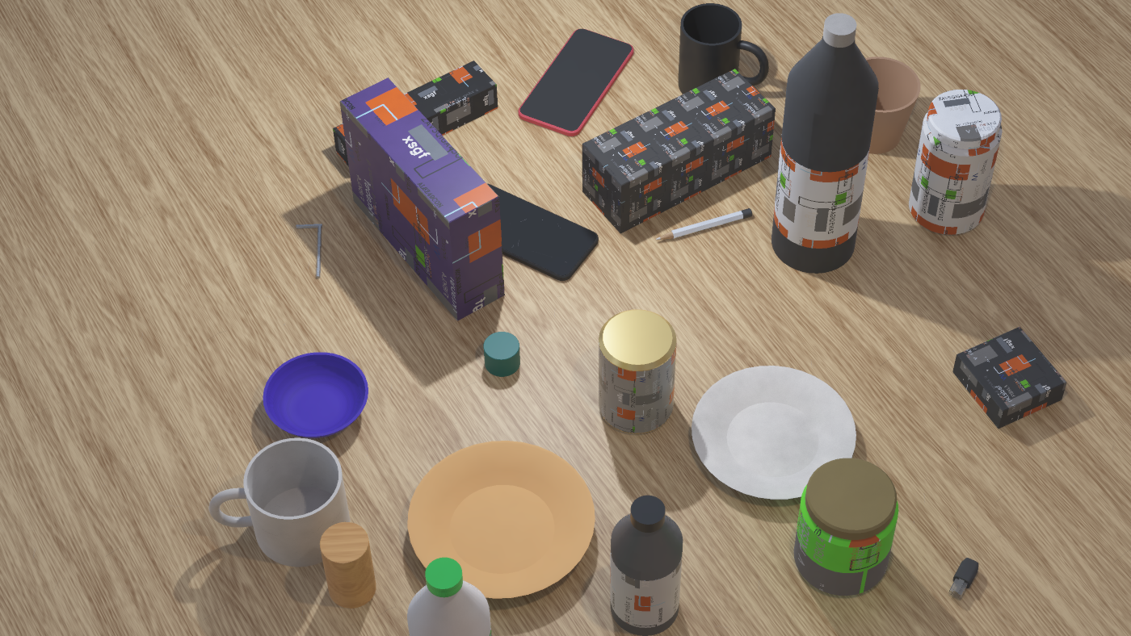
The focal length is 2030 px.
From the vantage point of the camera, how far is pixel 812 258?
209.8cm

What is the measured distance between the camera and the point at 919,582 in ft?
6.173

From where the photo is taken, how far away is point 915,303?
2.089m

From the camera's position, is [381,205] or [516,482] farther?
[381,205]

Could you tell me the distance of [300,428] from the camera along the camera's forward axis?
78.47 inches

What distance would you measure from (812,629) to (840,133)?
1.554ft

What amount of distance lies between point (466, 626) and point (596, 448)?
0.355 m

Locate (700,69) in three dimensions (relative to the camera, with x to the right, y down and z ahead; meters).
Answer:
(0.148, -0.273, 2.232)

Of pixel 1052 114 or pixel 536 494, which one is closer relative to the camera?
pixel 536 494

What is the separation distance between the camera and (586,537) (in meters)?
1.890

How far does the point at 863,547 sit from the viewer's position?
1.804 m

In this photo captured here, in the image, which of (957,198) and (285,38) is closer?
(957,198)

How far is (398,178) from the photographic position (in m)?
2.026

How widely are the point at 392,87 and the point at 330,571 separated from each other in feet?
1.731

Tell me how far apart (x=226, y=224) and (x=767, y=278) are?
577mm

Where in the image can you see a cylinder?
(348, 565)

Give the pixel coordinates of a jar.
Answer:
(955, 161)

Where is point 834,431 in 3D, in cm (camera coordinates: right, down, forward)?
(26.2, 11.0, 197.5)

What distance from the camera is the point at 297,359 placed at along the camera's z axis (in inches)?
79.59
